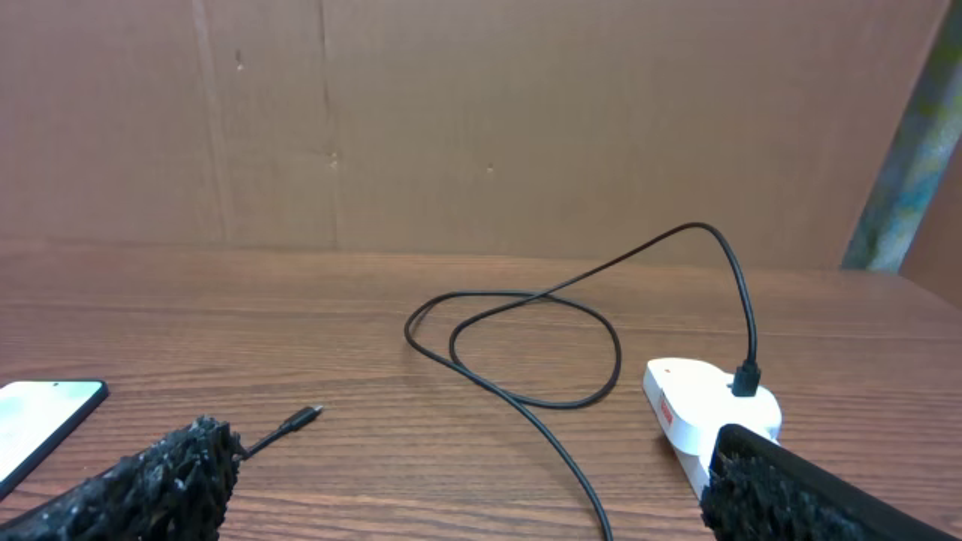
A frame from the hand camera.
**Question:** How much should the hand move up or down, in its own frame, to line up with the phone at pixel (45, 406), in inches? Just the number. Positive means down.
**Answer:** 6.4

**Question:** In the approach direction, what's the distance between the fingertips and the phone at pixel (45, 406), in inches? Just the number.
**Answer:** 7.9

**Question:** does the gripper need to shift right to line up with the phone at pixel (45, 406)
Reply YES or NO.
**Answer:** NO

